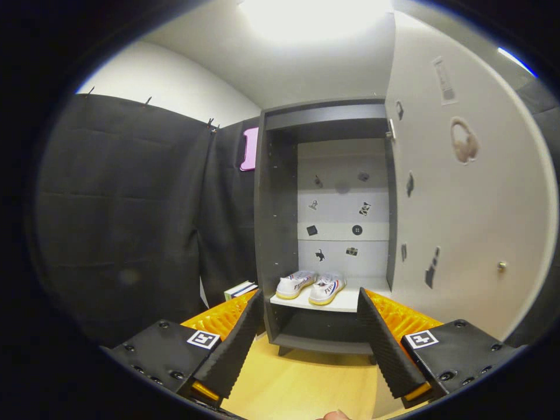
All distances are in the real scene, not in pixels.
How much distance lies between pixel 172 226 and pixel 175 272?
0.291 meters

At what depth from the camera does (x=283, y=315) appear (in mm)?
544

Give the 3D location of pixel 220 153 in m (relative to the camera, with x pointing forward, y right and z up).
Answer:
(1.145, -0.391, 0.410)

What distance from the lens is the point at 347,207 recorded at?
66.5 centimetres

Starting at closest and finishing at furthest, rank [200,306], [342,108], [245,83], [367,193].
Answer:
[342,108], [367,193], [200,306], [245,83]

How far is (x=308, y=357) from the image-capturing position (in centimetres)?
45.5

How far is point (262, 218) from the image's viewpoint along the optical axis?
49.2cm

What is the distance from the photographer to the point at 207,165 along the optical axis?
3.716 ft

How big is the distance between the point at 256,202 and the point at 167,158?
0.873 meters

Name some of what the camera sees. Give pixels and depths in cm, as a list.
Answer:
- shelf [346,300]: 44.4 cm
- shoe cabinet [279,234]: 57.7 cm

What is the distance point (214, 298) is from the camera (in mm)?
1002

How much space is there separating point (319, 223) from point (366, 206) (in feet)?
0.625

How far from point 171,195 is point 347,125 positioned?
3.236 ft

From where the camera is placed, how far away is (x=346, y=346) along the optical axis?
0.402 m

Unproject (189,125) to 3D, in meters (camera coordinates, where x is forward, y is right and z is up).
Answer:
(1.099, -0.657, 0.660)

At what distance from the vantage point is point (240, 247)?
3.300 feet

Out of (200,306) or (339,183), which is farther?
(200,306)

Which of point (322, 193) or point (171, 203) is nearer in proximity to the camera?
point (322, 193)
